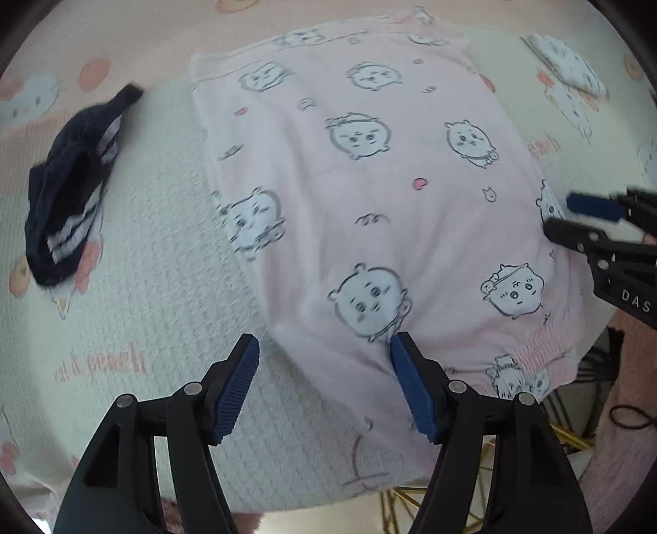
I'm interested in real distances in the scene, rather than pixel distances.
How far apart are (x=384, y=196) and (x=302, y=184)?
50 millimetres

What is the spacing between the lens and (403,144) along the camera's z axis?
6.01 inches

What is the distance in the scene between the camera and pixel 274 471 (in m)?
0.113

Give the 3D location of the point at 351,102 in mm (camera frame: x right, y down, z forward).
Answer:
(20, -130, 161)

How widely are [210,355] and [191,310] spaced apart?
0.095 ft

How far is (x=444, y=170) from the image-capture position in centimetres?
14.6

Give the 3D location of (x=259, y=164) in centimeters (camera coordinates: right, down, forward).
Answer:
(-4.3, -7.1, 15.1)

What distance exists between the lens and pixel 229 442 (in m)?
0.119

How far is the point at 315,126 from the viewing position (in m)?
0.156

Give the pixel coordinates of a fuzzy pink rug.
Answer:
(624, 434)

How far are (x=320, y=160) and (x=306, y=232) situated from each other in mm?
50

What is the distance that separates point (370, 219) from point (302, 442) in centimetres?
13.3

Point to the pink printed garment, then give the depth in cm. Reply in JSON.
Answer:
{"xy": [370, 197], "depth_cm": 14.3}

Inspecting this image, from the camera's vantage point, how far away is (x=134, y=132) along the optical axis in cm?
17.4

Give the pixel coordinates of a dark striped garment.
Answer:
(70,197)

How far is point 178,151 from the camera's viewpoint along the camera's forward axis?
0.530 ft

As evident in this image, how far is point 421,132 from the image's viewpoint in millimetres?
155
